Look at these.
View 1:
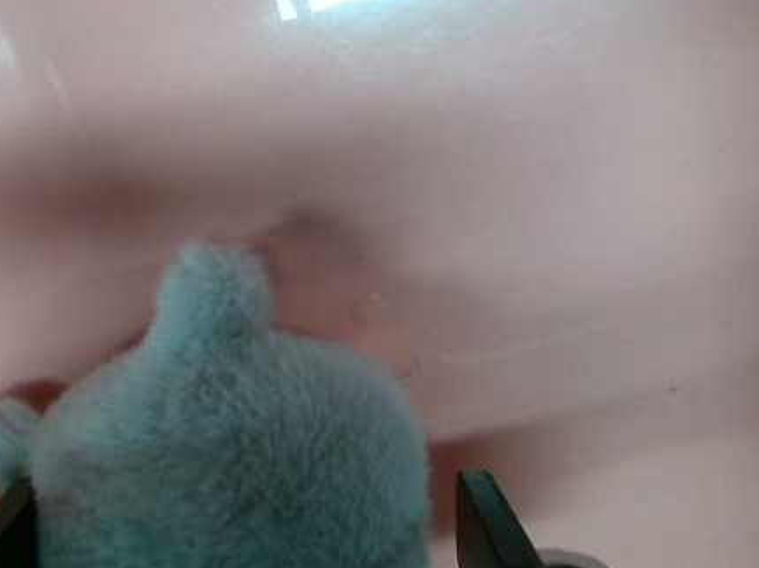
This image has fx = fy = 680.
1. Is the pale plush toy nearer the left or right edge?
left
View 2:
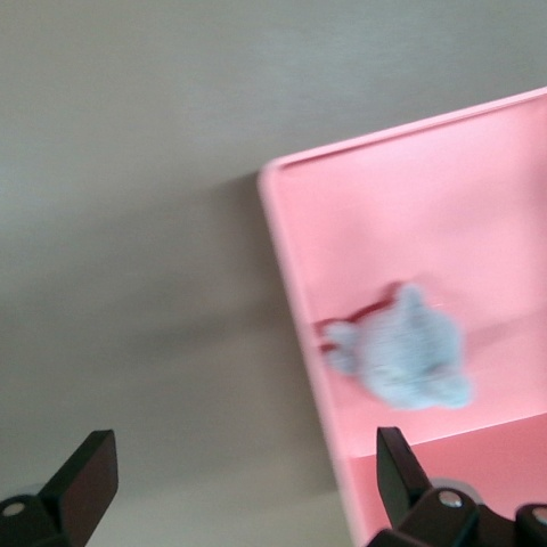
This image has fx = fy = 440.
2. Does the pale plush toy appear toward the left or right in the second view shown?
right
